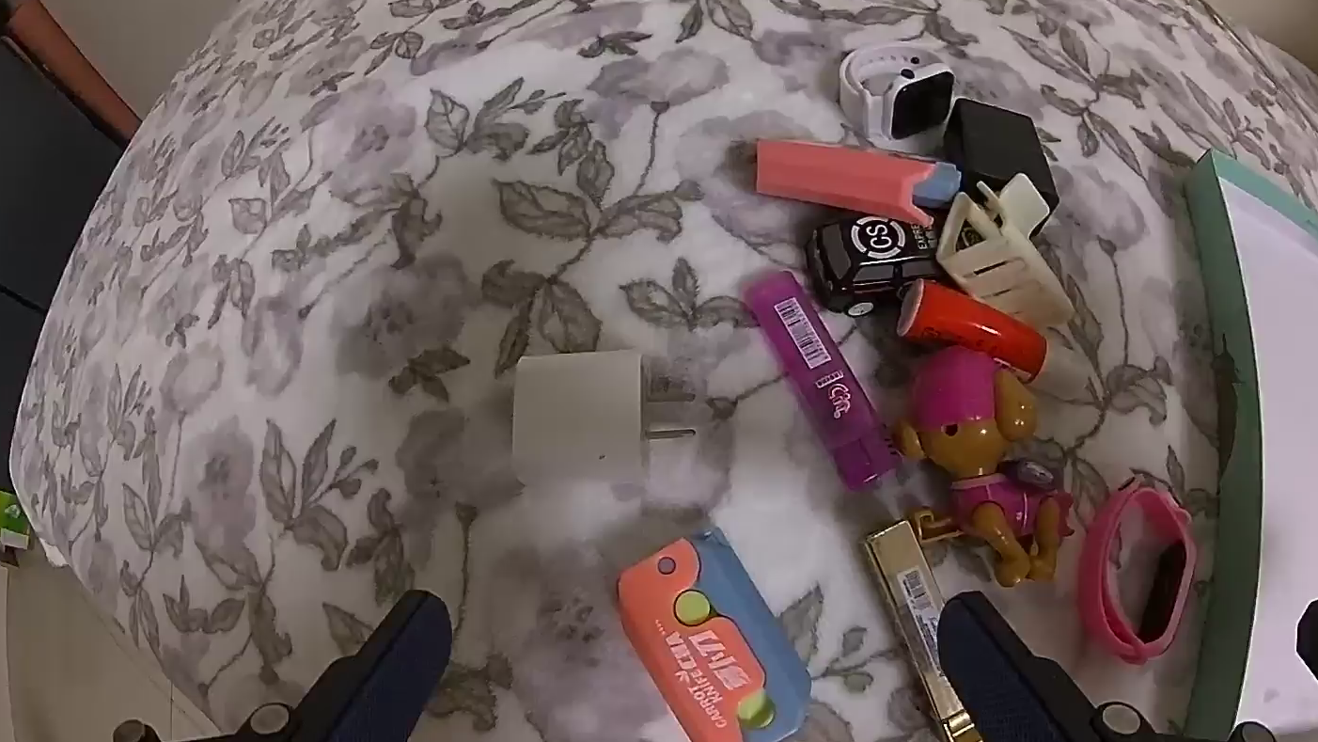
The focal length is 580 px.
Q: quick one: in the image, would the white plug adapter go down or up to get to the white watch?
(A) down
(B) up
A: (B) up
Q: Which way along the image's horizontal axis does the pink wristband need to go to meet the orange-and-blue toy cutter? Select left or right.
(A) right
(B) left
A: (B) left
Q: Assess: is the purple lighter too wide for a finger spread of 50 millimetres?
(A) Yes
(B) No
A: (B) No
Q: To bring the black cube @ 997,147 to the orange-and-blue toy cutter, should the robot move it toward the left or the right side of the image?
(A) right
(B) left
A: (B) left
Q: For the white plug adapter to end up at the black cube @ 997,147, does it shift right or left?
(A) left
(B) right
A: (B) right
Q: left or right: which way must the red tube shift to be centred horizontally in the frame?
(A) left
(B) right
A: (A) left
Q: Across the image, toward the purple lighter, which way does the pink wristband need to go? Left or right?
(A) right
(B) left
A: (B) left
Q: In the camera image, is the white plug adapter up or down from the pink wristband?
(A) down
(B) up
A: (B) up
